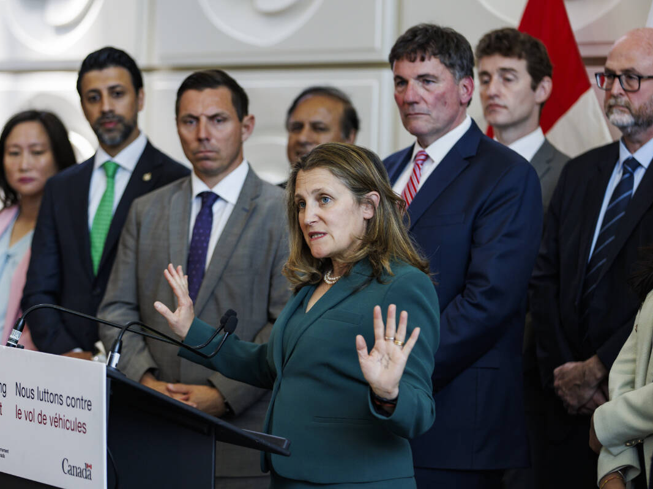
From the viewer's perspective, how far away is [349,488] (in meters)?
3.71

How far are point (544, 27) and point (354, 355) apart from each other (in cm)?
434

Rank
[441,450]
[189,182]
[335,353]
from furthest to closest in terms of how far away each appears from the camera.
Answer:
1. [189,182]
2. [441,450]
3. [335,353]

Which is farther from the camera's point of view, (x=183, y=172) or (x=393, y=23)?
(x=393, y=23)

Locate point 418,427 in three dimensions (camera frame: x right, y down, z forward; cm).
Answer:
(19, 38, 346)

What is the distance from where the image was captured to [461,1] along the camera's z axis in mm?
8521

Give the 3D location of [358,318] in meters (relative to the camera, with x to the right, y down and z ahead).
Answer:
(0.07, 0.17, 3.82)

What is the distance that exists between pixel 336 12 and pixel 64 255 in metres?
2.98

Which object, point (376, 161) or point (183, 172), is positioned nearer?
point (376, 161)

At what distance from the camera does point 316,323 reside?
3920mm

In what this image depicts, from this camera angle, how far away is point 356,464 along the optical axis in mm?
3731

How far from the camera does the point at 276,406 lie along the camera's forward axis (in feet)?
12.9

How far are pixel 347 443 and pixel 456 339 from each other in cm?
120

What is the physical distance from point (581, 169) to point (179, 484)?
10.8ft

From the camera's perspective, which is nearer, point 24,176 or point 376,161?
point 376,161

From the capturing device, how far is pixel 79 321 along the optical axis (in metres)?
6.60

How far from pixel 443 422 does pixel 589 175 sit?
161cm

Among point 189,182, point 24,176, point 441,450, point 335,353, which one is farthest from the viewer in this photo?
point 24,176

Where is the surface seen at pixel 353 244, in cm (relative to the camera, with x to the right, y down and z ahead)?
(7, 0, 408)

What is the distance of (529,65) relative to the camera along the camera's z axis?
23.4 feet

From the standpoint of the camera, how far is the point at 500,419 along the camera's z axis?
5102mm

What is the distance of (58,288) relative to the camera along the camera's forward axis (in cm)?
678

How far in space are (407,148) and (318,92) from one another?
92.4 inches
